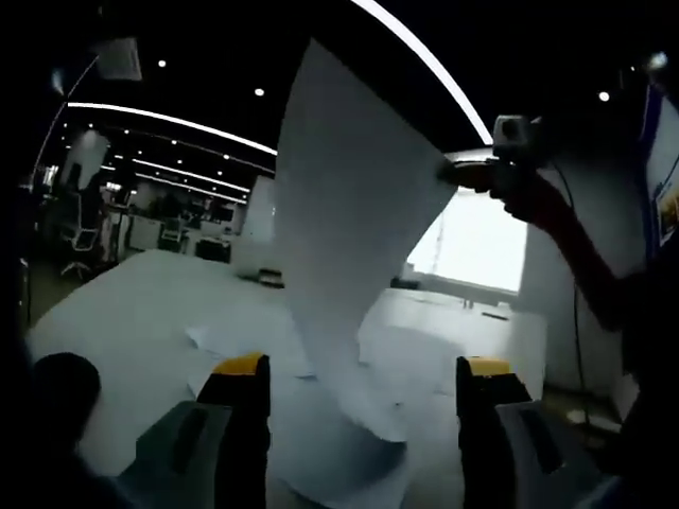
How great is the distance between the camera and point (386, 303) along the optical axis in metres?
0.955

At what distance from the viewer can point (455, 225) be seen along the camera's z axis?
8.737ft

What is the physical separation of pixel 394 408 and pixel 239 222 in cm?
592.0

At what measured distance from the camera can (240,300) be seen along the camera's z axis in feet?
1.566

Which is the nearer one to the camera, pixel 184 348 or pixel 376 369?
pixel 184 348

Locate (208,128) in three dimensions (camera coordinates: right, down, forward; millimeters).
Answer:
(-2619, -2190, 2769)

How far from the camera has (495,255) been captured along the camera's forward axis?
2187mm

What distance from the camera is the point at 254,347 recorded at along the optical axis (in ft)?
0.906

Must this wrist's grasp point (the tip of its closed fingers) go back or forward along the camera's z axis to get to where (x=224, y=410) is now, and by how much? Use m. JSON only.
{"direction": "back", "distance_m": 0.072}

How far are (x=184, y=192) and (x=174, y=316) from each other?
5.940 meters

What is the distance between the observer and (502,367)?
0.079m

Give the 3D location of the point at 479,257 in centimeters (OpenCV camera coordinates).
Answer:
(139.9, 2.9, 234.5)

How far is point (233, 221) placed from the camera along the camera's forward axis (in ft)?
16.607

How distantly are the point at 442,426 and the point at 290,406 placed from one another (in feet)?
0.527

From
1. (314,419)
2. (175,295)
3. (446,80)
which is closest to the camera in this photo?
(314,419)

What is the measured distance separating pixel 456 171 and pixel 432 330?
538mm

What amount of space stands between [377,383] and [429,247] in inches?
110.76

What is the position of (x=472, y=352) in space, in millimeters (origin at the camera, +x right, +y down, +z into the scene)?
(268, 231, 443)

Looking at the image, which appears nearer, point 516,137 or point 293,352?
point 516,137

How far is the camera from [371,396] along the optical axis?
0.746 ft

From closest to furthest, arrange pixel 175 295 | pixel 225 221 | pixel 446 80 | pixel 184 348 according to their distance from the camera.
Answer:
pixel 184 348
pixel 175 295
pixel 446 80
pixel 225 221

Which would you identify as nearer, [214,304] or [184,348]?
[184,348]

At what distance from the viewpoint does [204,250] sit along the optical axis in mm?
2970

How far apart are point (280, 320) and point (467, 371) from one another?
41.2 centimetres

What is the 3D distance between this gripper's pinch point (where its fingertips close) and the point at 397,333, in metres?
0.437

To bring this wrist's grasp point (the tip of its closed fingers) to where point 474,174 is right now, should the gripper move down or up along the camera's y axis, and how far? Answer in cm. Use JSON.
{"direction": "up", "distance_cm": 13.2}

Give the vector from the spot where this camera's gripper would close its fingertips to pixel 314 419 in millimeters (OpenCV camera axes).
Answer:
(-39, 104, 40)
